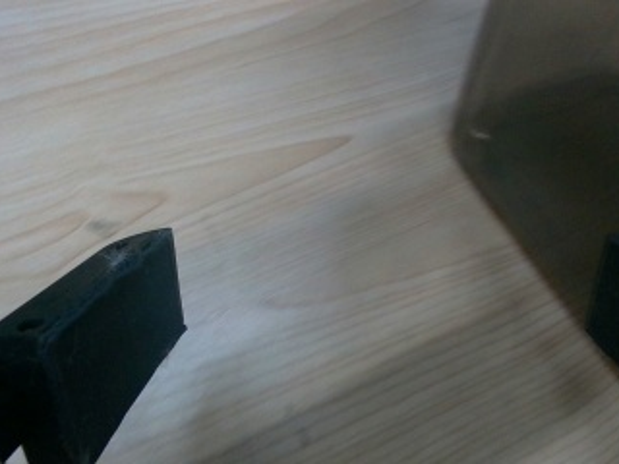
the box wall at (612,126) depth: 17.9cm.
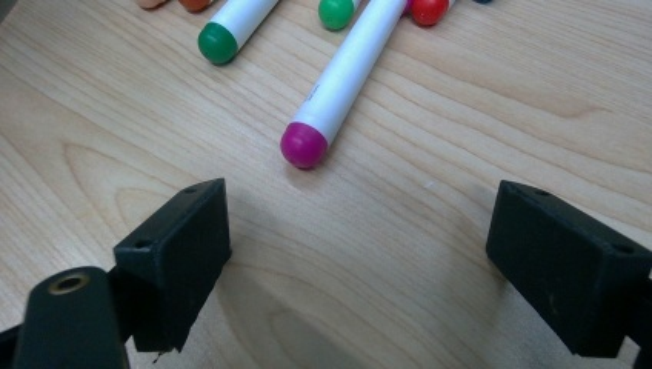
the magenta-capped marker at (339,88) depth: 11.6cm.
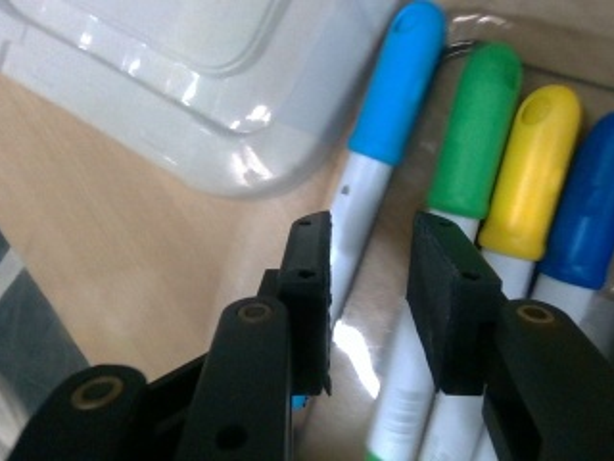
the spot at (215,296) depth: 16.5cm.
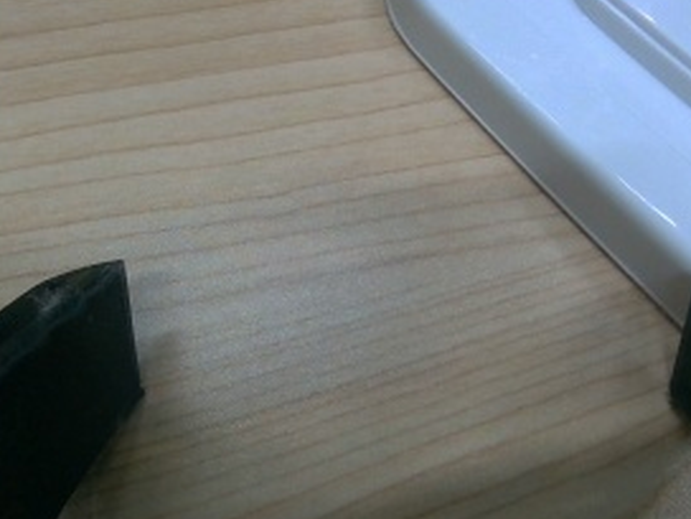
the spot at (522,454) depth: 9.5cm.
